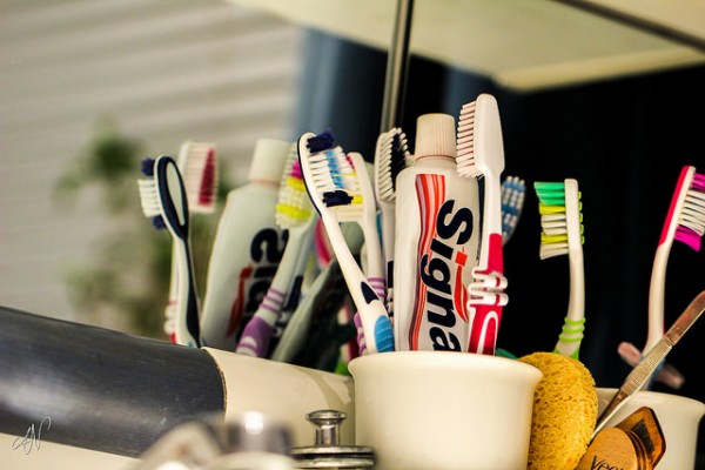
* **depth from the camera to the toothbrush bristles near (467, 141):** 702 mm.
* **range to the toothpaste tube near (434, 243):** 715 mm.
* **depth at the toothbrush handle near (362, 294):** 705 mm.
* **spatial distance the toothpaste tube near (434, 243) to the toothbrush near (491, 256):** 36 mm.
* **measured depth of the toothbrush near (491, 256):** 686 mm.
